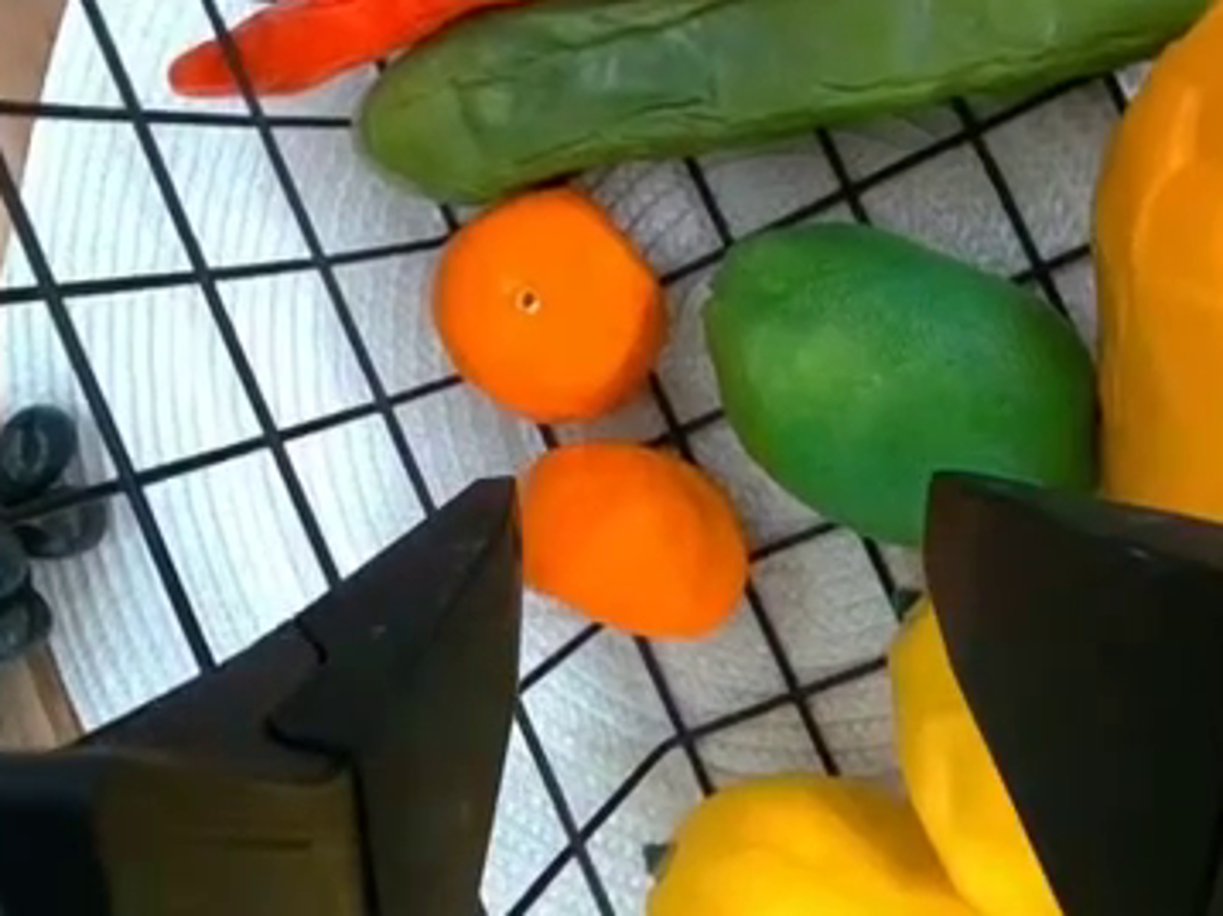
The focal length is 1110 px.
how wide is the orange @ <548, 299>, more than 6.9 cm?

no

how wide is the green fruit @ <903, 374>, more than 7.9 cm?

no

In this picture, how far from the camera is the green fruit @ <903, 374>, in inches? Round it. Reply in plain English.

Measured from the camera, the green fruit @ <903, 374> is 7 in away.

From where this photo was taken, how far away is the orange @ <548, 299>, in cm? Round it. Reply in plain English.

Seen from the camera, the orange @ <548, 299> lies at a depth of 19 cm.

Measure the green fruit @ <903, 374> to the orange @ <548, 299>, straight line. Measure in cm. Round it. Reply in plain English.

The real-world distance between the green fruit @ <903, 374> and the orange @ <548, 299> is approximately 6 cm.

